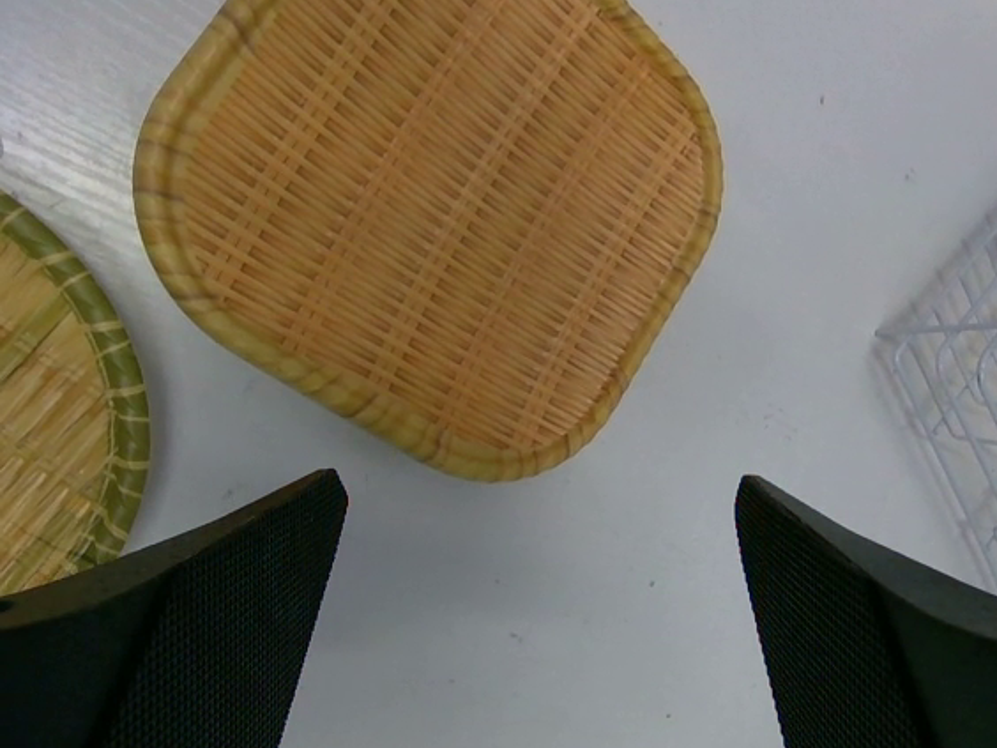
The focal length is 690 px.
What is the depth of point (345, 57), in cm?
24.4
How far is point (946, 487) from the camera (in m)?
0.462
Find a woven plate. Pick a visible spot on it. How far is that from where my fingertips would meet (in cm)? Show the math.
Where the fingertips would meet: at (535, 483), depth ≈ 14.9 cm
Woven plate: at (426, 193), depth ≈ 26.6 cm
Ahead = object depth - fingertip depth = 26.6 - 14.9 = 11.7 cm
Right of the fingertips ≈ -4.7 cm
Down from the fingertips ≈ -9.7 cm
Total distance = √(ahead² + right² + down²) = √(11.7² + (-4.7)² + (-9.7)²) = 15.9 cm
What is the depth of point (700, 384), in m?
0.350
